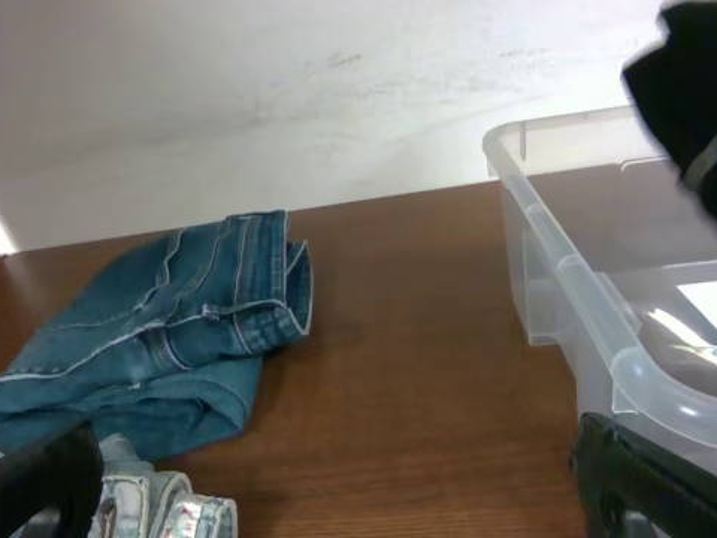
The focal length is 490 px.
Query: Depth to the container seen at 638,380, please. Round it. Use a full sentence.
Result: The container seen at 638,380 appears at a camera distance of 0.13 m.
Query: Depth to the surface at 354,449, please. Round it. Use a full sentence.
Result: The surface at 354,449 appears at a camera distance of 0.30 m.
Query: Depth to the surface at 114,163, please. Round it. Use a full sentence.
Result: The surface at 114,163 appears at a camera distance of 0.61 m.
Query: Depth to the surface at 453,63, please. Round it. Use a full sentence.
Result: The surface at 453,63 appears at a camera distance of 0.55 m.
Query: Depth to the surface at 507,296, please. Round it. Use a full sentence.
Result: The surface at 507,296 appears at a camera distance of 0.41 m.
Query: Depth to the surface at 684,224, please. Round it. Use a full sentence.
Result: The surface at 684,224 appears at a camera distance of 0.38 m.
